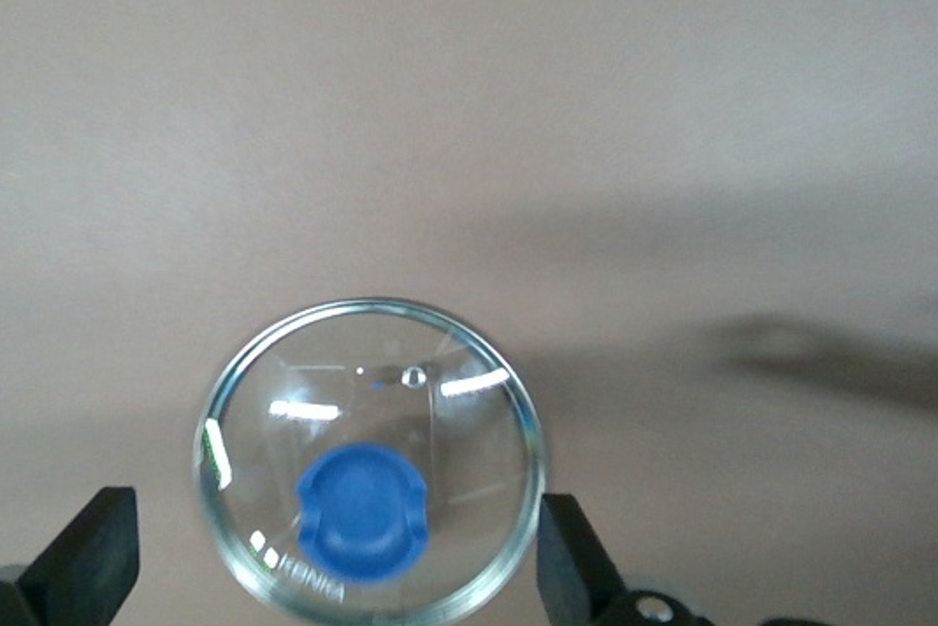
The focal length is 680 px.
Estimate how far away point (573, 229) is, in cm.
32.7
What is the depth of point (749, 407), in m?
0.332
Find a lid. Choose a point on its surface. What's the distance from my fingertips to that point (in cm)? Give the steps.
Where the fingertips would meet: pixel (338, 530), depth ≈ 16.4 cm
Lid: pixel (367, 459), depth ≈ 28.6 cm
Forward = object depth - fingertip depth = 28.6 - 16.4 = 12.2 cm
Right of the fingertips ≈ 0.5 cm
Down from the fingertips ≈ 1.6 cm
Distance = sqrt(forward^2 + right^2 + down^2) = sqrt(12.2^2 + 0.5^2 + 1.6^2) = 12.3 cm
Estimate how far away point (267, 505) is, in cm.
34.1
